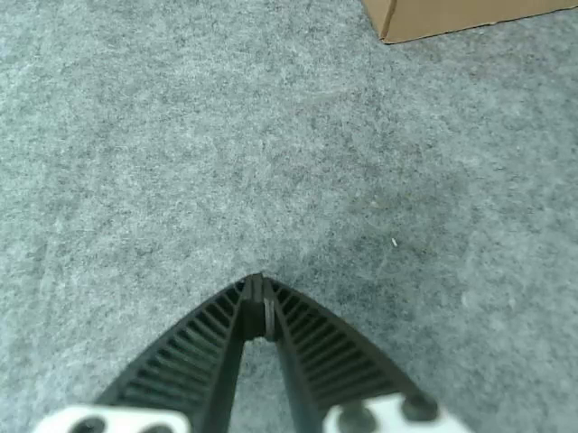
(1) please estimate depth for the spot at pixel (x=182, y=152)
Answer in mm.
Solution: The spot at pixel (x=182, y=152) sits about 193 mm away.
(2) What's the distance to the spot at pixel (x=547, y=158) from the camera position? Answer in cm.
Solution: It's roughly 19.9 cm from the lens.
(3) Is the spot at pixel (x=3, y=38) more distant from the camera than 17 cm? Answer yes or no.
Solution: yes
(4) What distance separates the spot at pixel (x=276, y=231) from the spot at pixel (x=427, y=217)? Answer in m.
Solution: That's roughly 0.069 m.
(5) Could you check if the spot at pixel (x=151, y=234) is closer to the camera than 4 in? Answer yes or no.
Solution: no
